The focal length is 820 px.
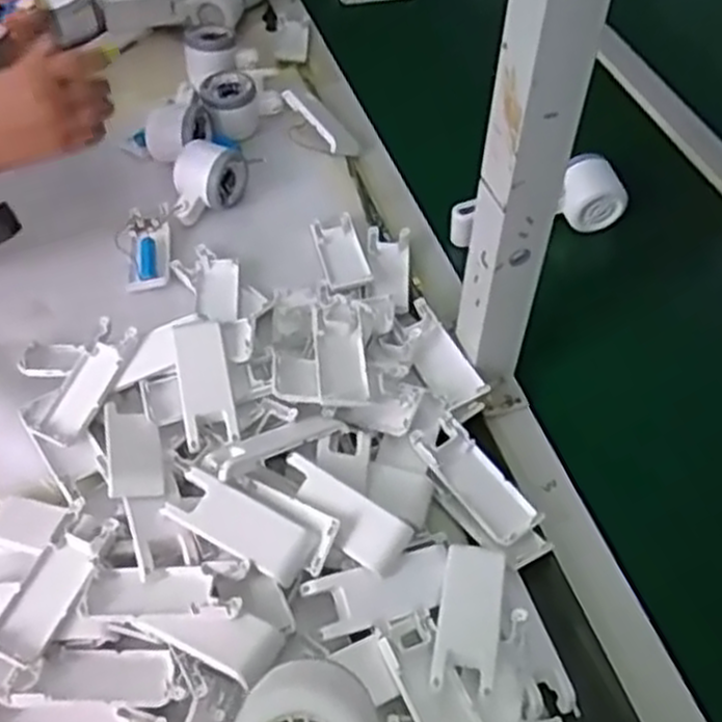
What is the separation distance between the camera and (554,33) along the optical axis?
441 mm

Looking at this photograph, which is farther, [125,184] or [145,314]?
[125,184]

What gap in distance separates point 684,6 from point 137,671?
1628 millimetres

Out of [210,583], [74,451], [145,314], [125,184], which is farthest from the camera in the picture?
[125,184]

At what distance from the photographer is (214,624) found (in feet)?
1.628

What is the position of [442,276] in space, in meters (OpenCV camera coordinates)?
(0.074, -0.077, 0.754)

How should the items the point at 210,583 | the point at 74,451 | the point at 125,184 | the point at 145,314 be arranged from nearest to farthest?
the point at 210,583, the point at 74,451, the point at 145,314, the point at 125,184

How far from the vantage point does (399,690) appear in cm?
50.0

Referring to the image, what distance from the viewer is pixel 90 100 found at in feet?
2.149

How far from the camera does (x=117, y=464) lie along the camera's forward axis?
0.571m

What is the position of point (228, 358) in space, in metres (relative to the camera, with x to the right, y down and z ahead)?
(-0.101, -0.002, 0.620)

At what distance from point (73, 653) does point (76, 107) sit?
0.417 metres

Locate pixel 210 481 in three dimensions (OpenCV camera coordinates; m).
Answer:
(-0.103, 0.082, 0.555)

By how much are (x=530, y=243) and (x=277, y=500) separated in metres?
0.245

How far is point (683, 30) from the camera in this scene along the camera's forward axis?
1.670 m

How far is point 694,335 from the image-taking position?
2.891 feet

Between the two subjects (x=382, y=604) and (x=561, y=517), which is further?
(x=561, y=517)

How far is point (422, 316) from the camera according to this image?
68.2cm

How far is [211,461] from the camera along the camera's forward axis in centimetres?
56.4

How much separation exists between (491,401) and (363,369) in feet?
0.361

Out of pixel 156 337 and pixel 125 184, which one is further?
pixel 125 184

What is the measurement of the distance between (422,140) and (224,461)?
1753 mm

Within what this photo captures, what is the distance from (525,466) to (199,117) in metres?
0.475
